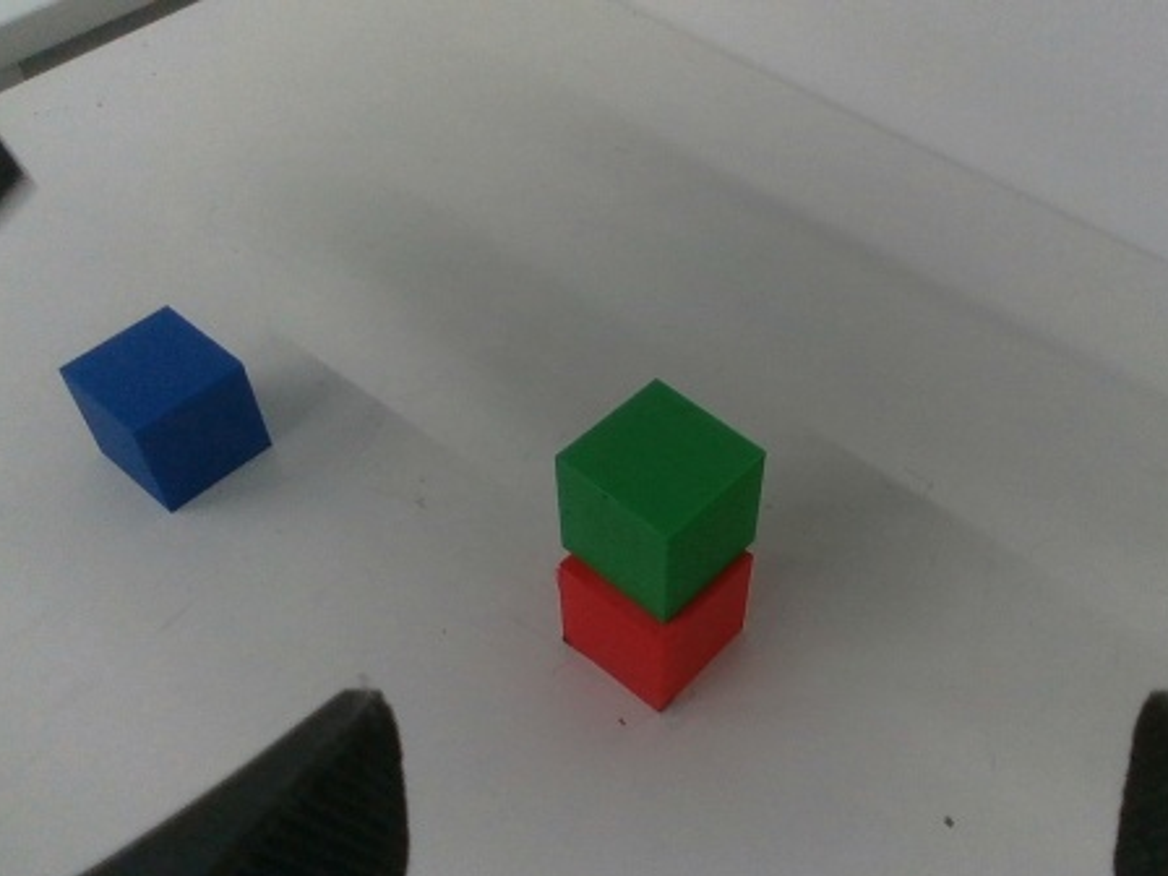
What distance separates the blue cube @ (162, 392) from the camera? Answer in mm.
454
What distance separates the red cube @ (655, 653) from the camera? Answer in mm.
407
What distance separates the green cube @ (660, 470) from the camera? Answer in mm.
371
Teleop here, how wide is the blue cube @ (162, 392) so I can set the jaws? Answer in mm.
67
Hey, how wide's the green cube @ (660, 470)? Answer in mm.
67
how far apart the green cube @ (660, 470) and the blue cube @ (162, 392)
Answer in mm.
213
